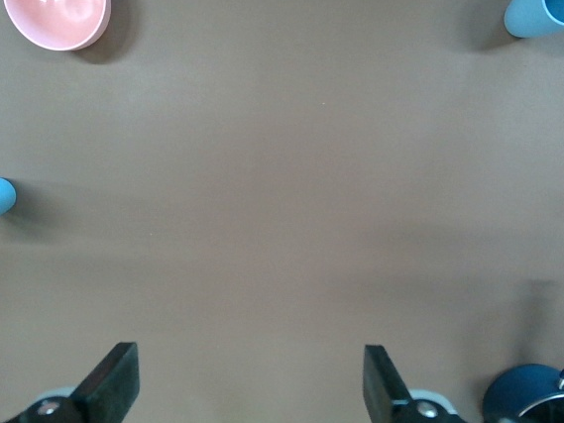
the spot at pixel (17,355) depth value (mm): 667
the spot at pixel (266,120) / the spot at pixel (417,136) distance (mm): 225
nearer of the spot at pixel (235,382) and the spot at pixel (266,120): spot at pixel (266,120)
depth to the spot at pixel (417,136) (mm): 568
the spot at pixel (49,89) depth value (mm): 569
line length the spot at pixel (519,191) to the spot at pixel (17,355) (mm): 881
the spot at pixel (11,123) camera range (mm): 581
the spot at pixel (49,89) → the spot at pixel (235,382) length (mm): 560
